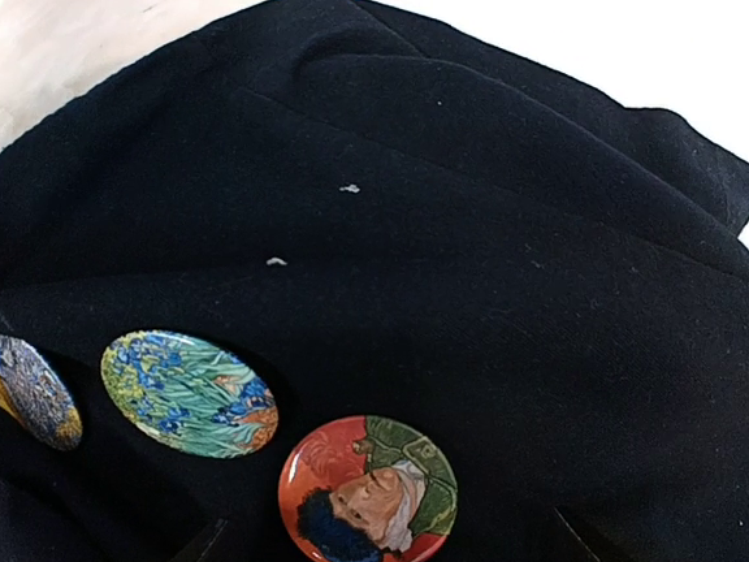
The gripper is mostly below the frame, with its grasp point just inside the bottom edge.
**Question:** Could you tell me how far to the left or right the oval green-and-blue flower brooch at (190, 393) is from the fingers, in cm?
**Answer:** Probably 4.6 centimetres left.

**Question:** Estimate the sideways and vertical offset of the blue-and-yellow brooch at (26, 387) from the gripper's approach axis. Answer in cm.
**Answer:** The gripper should go 10.2 centimetres left and 2.6 centimetres up.

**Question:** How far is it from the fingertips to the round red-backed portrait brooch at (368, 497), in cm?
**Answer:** Something like 1.0 centimetres.

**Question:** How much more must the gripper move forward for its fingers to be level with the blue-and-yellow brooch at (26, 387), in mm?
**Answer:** 17 millimetres in the pointing direction.

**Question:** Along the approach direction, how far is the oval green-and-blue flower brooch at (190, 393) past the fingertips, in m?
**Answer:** Still 0.017 metres.

